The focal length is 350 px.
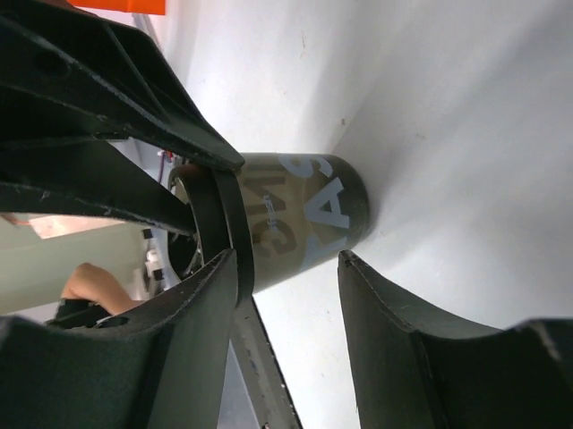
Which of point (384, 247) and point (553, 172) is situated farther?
point (384, 247)

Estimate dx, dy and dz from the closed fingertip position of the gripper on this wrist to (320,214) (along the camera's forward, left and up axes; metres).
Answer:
(0.035, -0.017, 0.018)

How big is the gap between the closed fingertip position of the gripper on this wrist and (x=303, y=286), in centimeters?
15.8

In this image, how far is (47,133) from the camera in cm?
16.1

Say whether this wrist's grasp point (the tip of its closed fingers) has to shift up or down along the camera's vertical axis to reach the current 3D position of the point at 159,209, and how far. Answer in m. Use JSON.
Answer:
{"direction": "up", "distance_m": 0.020}

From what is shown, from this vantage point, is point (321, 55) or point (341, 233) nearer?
point (341, 233)

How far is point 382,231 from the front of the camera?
8.24 inches

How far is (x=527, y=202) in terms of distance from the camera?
13.8cm

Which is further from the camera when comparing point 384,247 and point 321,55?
point 321,55

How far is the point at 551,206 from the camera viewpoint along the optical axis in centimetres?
13.0

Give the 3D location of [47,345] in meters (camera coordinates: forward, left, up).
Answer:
(0.039, 0.027, -0.014)

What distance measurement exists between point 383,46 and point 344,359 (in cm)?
21.6

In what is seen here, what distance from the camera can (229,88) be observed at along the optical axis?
1.199 feet

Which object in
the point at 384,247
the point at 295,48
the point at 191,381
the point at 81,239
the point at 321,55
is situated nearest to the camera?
the point at 191,381

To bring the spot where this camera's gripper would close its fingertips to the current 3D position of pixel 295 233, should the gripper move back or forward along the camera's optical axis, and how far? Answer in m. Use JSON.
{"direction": "forward", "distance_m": 0.025}

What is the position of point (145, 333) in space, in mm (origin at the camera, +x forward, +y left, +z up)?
(63, 26, -21)

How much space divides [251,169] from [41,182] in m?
0.09

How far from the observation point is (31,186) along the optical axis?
0.449 ft

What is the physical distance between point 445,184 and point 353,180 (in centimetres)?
5.6

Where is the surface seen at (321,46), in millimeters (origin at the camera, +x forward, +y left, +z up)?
(229, -21, 113)

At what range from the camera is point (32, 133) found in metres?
0.15

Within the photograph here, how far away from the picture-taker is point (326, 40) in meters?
0.22

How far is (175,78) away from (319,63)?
107mm

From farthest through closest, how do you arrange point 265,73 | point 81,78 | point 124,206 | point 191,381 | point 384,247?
point 265,73
point 384,247
point 124,206
point 81,78
point 191,381

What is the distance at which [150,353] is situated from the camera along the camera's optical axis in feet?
0.19

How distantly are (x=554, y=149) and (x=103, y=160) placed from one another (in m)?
0.20

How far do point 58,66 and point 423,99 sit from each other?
0.15 m
